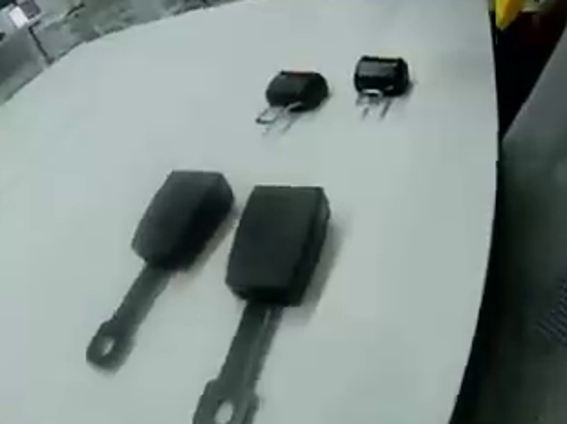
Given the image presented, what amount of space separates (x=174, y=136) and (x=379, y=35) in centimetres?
23.7

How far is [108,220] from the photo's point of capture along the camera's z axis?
27.4cm

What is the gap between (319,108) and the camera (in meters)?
0.307

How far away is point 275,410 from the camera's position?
164 mm

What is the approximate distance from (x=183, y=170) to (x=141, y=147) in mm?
89

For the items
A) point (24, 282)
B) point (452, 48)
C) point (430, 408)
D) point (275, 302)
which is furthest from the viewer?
point (452, 48)

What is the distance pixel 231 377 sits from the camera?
0.176 m

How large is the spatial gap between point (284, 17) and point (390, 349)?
422 mm

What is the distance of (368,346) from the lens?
0.582ft

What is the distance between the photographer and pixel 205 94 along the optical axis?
0.360 metres

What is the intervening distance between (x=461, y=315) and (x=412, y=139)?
13.2cm

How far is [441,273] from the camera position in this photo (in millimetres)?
195

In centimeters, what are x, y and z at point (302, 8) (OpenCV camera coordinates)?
(3.4, -26.8, 46.3)

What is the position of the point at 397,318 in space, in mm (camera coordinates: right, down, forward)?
(58, 52, 184)

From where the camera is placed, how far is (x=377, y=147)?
0.265 metres

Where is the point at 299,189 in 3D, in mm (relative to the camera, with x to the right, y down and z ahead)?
(9, -14, 230)

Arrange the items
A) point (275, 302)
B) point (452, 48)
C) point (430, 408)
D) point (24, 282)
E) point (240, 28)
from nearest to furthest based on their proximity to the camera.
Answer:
point (430, 408)
point (275, 302)
point (24, 282)
point (452, 48)
point (240, 28)

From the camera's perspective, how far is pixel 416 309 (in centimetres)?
18.5

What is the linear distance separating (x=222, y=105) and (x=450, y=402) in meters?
0.293

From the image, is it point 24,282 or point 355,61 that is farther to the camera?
point 355,61

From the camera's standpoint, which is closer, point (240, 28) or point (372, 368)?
point (372, 368)

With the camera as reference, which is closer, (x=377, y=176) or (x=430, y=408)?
(x=430, y=408)

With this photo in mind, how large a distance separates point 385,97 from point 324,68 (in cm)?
7.4
